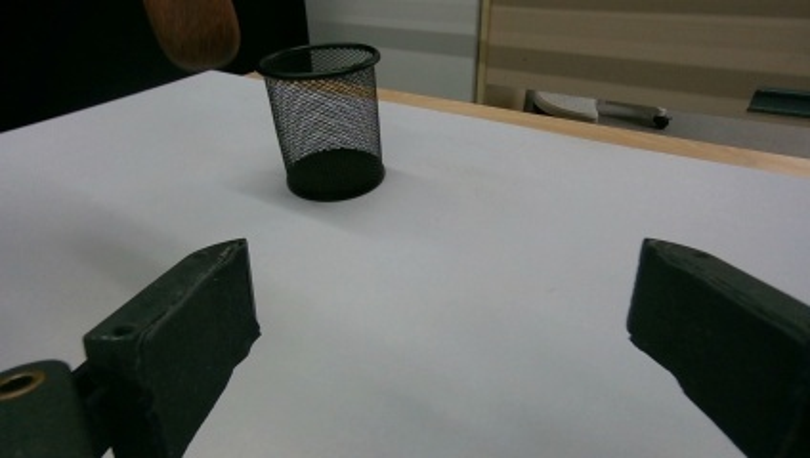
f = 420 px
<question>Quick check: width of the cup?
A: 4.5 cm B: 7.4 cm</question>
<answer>B</answer>
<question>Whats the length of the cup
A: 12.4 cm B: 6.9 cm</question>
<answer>A</answer>
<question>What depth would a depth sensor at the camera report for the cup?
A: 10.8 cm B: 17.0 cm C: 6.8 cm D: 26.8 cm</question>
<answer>D</answer>
